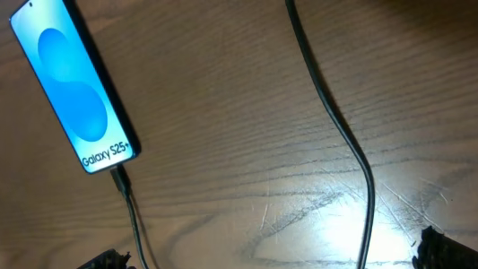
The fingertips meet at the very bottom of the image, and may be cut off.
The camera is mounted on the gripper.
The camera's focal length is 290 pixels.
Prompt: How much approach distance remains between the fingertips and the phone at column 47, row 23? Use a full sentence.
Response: The gripper's remaining advance to be level with the phone at column 47, row 23 is 19.8 centimeters.

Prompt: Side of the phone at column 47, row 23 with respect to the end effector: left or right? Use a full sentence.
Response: From the hand's current position, the phone at column 47, row 23 is to the left.

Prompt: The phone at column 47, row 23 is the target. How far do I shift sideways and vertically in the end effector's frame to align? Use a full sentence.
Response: The sideways and vertical offset from the gripper's axis to the phone at column 47, row 23 is 18.4 centimeters to the left and 7.5 centimeters up.

